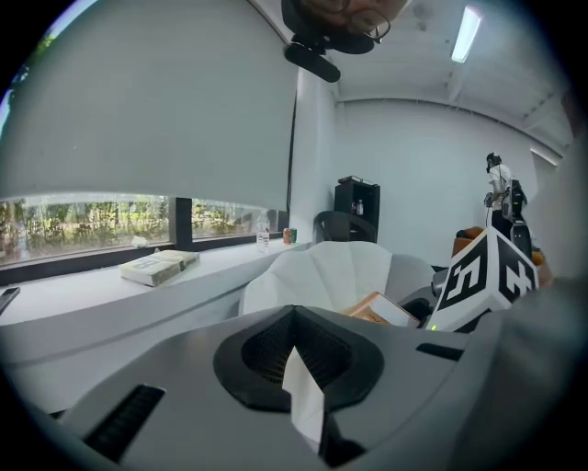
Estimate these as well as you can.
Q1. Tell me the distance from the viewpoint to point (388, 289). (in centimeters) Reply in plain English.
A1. Roughly 55cm from the viewpoint.

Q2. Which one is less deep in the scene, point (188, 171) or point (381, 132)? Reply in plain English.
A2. Point (188, 171) sits closer.

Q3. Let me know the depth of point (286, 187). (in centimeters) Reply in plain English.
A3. About 124cm from the camera.

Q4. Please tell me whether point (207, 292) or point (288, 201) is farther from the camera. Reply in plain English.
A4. That's point (288, 201).

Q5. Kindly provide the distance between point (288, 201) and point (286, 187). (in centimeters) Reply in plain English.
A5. Looks like 14cm.

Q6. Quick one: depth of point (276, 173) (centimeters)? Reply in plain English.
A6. About 107cm from the camera.

